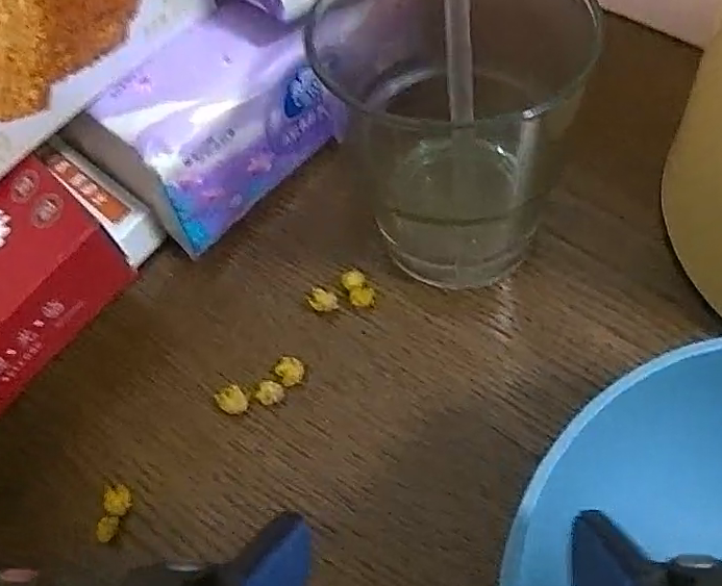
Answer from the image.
Find the brown wooden table and give the pixel.
=> (423,392)
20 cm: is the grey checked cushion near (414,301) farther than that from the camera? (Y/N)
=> not in view
Less than 40 cm between the lens and the point at (292,135)? (Y/N)
=> Y
